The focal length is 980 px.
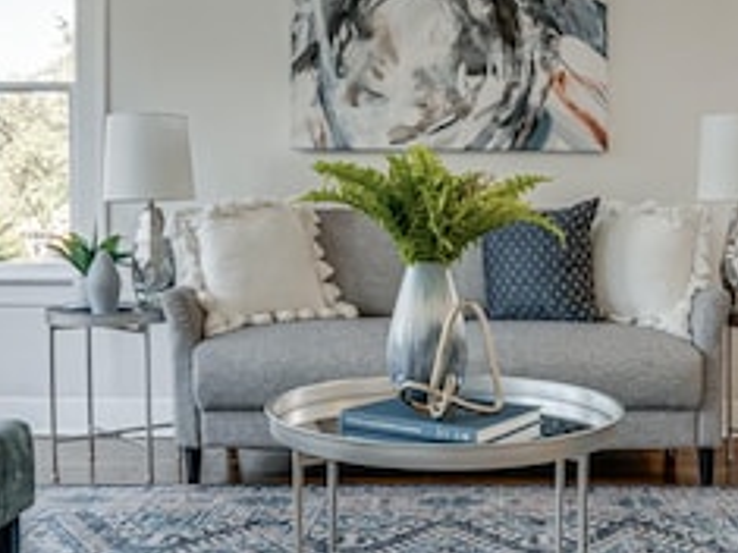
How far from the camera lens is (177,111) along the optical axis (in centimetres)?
404

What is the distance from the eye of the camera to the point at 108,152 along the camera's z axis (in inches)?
140

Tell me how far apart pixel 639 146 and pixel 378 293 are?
1.22m

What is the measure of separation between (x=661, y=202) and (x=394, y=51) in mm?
1224

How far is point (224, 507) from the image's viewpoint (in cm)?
305

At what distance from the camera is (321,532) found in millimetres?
2784

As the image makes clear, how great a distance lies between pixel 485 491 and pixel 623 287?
92cm

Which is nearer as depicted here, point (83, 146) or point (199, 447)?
point (199, 447)

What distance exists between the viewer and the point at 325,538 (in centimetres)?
274

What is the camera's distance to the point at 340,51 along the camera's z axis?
12.8 feet

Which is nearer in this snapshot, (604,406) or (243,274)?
(604,406)

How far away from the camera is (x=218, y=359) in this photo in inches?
127

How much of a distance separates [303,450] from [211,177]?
232 centimetres

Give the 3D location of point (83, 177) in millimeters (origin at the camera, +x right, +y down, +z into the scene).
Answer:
(-1150, -416, 4112)

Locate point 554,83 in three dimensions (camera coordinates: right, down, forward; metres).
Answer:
(0.75, -0.78, 3.84)

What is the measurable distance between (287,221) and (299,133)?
1.53ft

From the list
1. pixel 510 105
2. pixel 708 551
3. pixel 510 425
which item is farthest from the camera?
pixel 510 105

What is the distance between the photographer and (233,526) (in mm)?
2872

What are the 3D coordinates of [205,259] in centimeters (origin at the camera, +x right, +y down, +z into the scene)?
(-57, -7, 358)

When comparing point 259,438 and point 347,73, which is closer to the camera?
point 259,438

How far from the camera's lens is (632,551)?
2.56m

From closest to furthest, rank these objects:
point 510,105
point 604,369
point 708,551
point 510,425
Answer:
point 510,425, point 708,551, point 604,369, point 510,105

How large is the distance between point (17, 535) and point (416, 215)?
1.21 metres
